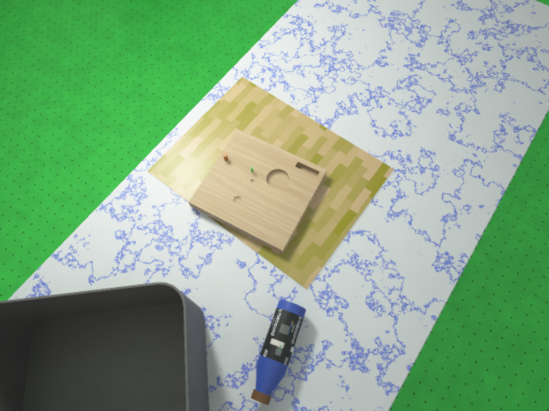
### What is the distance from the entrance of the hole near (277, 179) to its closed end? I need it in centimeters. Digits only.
0.9

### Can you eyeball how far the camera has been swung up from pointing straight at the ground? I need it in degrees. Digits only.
23

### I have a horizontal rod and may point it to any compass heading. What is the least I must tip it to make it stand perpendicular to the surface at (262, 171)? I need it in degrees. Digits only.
89

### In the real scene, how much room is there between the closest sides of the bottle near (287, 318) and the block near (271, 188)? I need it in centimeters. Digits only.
8.8

